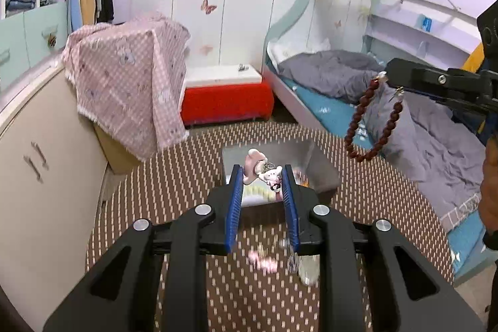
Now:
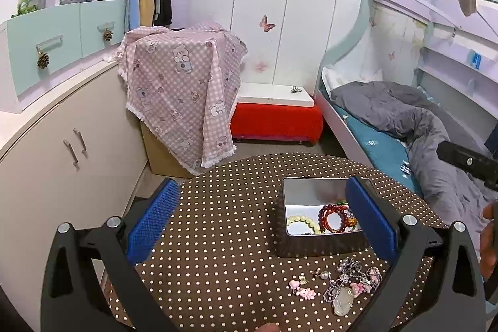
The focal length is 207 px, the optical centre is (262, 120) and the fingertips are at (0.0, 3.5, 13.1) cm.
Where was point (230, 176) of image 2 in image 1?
[175, 157]
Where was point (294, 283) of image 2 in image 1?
[253, 255]
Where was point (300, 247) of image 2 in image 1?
[253, 217]
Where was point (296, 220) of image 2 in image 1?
[249, 190]
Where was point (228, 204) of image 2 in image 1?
[177, 187]
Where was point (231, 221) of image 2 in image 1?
[181, 204]
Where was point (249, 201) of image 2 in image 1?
[197, 181]
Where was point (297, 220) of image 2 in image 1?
[250, 191]
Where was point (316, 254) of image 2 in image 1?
[271, 222]
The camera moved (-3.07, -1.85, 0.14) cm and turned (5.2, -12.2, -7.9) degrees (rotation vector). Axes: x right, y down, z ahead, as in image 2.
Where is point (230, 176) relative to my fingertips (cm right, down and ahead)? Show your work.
Match in image 1: (175, 157)
Lens distortion: too large to triangulate
Depth by eye ≈ 35.2 cm
Right of the camera ≈ -5.6 cm
Down from the camera ≈ 9.7 cm
Offset = (right, down, depth) − fingertips = (-5.6, 9.7, 35.2) − (0.0, 3.5, 13.1) = (-5.6, 6.2, 22.1) cm
Between the fingers? no
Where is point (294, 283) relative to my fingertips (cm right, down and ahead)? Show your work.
Match in image 1: (253, 255)
Lens distortion: too large to triangulate
Depth by eye ≈ 19.0 cm
Right of the camera ≈ 4.0 cm
Down from the camera ≈ 19.7 cm
Offset = (right, down, depth) − fingertips = (4.0, 19.7, 19.0) − (0.0, 3.5, 13.1) = (4.0, 16.2, 5.9) cm
Between the fingers? no
